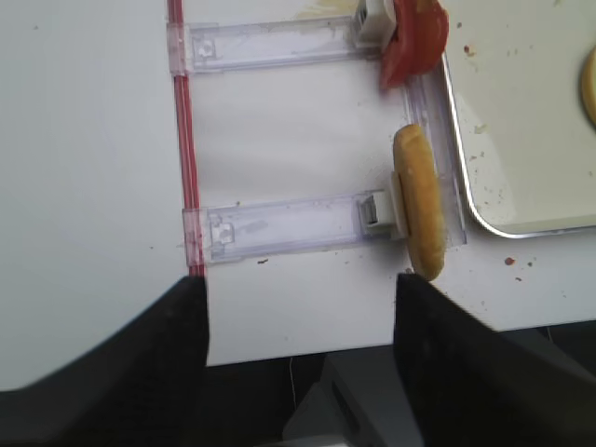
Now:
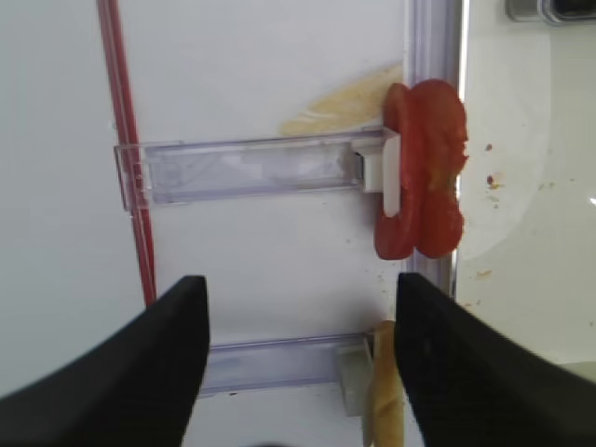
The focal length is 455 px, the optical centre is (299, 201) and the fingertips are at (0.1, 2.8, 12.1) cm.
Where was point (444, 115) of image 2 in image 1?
out of view
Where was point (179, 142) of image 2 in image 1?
[216, 25]
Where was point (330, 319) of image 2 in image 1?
[350, 178]
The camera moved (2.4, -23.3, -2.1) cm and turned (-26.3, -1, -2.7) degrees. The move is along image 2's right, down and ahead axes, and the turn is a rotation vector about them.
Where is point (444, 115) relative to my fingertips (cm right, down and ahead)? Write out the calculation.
Same point in image 1: out of view, so can't triangulate
Depth ≈ 21.4 cm
Right of the camera = (x - centre x) · depth / focal length = (444 - 299) · 21.4 / 455 = 6.8 cm
Down from the camera = (y - centre y) · depth / focal length = (115 - 201) · 21.4 / 455 = -4.0 cm
From the fingertips = (right, down, depth) - fingertips = (6.8, -4.0, 21.4) - (0.1, 2.8, 12.1) = (6.7, -6.8, 9.3) cm
Between the fingers? no
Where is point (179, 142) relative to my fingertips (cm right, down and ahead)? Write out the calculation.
Same point in image 1: (216, 25)
Lens distortion: small
Corrected for the turn = (216, 25) rotated by (26.3, 1, 2.7) degrees = (212, -299)
Parallax in y = -299 - 142 = -441 px
Pixels from centre = -299 - 201 = -500 px
Depth = (focal length · move down - pixels from centre · move ahead) / parallax = (455 · (-23.3) - (-500) · (-2.1)) / (-441) = (-10601.5 - 1050) / (-441) = -11651.5 / (-441) = 26.4 cm
Right of the camera = (x - centre x) · depth / focal length = (179 - 299) · 26.4 / 455 = -7.0 cm
Down from the camera = (y - centre y) · depth / focal length = (142 - 201) · 26.4 / 455 = -3.4 cm
From the fingertips = (right, down, depth) - fingertips = (-7.0, -3.4, 26.4) - (0.1, 2.8, 12.1) = (-7.1, -6.2, 14.3) cm
Between the fingers? no
